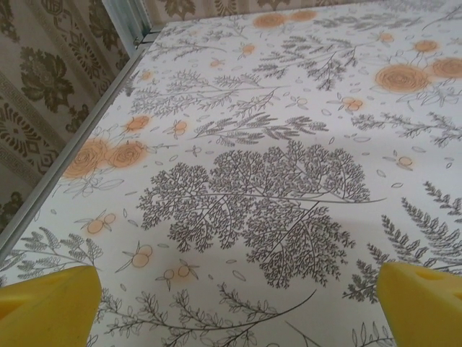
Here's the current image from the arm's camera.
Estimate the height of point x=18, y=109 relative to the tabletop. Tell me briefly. Its height is 1.7 cm.
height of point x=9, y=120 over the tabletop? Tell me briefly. Its height is 1.6 cm.
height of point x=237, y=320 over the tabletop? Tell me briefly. It's 0.0 cm up.
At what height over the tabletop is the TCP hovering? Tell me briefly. I'd estimate 6.4 cm.
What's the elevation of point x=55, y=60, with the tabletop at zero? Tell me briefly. Its height is 2.6 cm.
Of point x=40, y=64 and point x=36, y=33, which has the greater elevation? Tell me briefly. It's point x=36, y=33.
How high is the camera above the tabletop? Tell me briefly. The camera is at 15.7 cm.
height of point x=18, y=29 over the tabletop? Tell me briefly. It's 6.8 cm up.
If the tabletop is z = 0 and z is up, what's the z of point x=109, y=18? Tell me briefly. Its height is 1.6 cm.
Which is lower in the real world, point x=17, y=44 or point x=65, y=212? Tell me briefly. Point x=65, y=212 is lower.
